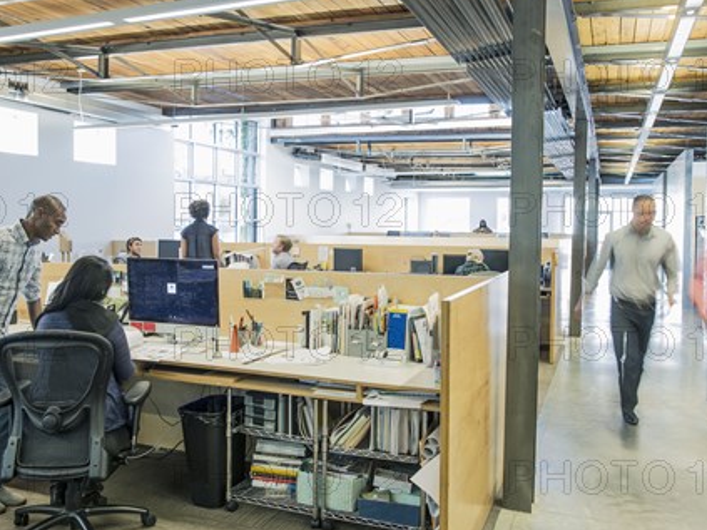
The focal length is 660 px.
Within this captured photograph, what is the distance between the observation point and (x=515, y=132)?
124 inches

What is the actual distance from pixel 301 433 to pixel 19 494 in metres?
1.52

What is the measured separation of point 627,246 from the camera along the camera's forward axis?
4431 mm

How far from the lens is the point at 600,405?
497cm

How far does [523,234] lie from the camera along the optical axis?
124 inches

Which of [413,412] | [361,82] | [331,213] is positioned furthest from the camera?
[331,213]

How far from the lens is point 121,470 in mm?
3747

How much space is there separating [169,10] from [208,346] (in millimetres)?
2034

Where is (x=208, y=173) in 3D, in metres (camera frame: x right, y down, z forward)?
(-2.63, -1.66, 11.78)

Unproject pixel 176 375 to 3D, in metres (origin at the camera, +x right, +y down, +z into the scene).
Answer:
(-0.89, 0.55, 3.28)

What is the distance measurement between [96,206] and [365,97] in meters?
4.18

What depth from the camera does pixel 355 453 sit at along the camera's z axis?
3049mm

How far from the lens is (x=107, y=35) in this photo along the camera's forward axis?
19.9 feet

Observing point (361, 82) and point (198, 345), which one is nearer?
point (198, 345)

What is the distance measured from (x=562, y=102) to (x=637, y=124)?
3502 millimetres

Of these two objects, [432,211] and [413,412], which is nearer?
[413,412]

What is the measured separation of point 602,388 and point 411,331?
2754mm

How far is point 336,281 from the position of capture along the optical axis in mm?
3854

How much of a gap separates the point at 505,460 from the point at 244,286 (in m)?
1.74

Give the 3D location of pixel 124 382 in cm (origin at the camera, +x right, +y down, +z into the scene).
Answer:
(-101, 52, 288)

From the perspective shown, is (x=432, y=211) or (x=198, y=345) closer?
(x=198, y=345)

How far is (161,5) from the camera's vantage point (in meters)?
3.95

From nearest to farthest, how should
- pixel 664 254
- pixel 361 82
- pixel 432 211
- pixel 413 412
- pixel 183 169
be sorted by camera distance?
pixel 413 412 < pixel 664 254 < pixel 361 82 < pixel 183 169 < pixel 432 211
